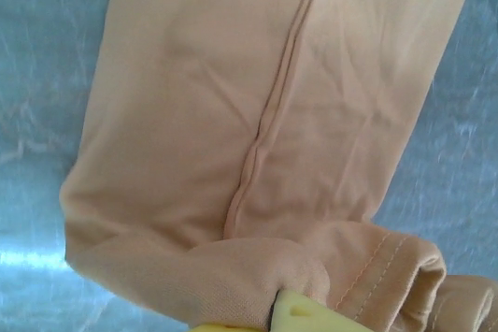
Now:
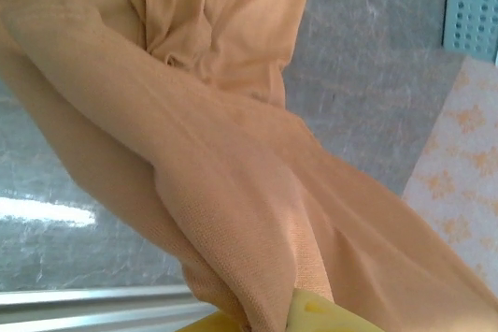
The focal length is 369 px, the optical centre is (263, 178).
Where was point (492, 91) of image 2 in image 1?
out of view
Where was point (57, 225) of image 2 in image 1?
out of view
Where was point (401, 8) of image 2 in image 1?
out of view
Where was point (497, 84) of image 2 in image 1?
out of view
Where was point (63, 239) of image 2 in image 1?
out of view
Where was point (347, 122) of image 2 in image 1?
[444, 256]
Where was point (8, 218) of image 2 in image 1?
out of view
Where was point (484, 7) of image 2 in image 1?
out of view
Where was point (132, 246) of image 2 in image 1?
out of view
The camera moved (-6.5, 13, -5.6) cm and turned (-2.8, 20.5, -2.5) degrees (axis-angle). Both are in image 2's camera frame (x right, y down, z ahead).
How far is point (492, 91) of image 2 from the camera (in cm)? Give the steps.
Match in image 1: out of view, so can't triangulate
Depth by eye ≈ 69.9 cm
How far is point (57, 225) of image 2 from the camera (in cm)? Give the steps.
Match in image 1: out of view, so can't triangulate
Depth by eye ≈ 23.6 cm
